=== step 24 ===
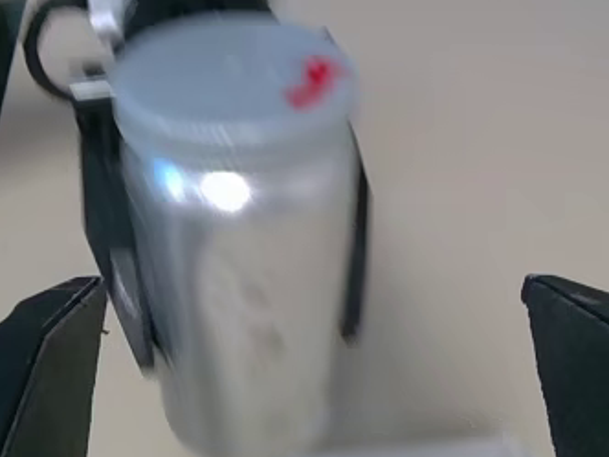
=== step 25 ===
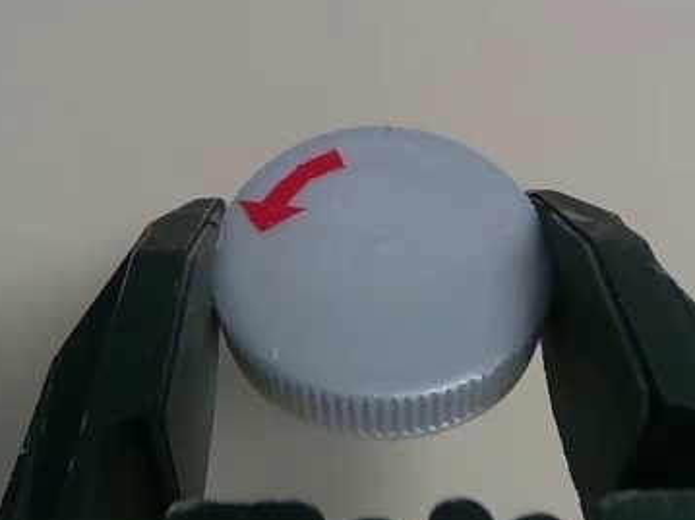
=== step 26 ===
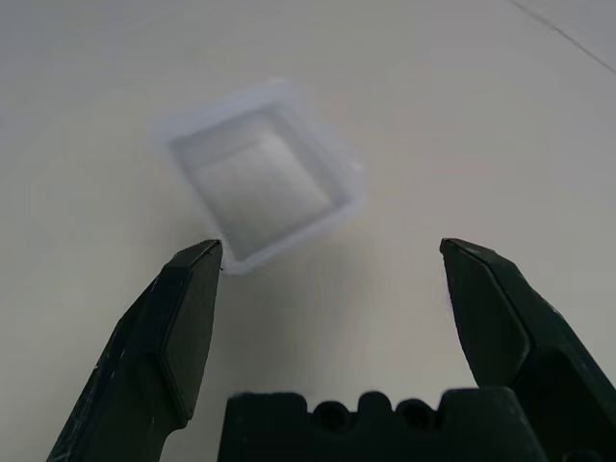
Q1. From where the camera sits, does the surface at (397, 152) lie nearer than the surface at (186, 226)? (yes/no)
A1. no

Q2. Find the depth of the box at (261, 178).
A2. 11.2 inches

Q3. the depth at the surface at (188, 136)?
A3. 11.7 inches

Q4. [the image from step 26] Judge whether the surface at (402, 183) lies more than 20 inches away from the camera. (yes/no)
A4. no

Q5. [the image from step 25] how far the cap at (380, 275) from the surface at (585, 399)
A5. 1.3 inches

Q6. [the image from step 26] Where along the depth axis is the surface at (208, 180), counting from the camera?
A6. 10.9 inches

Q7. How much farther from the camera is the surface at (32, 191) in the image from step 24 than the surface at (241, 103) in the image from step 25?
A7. 8.2 inches

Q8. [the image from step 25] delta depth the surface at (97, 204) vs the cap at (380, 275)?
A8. 4.1 inches

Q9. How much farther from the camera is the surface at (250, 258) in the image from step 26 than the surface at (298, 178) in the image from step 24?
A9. 4.2 inches

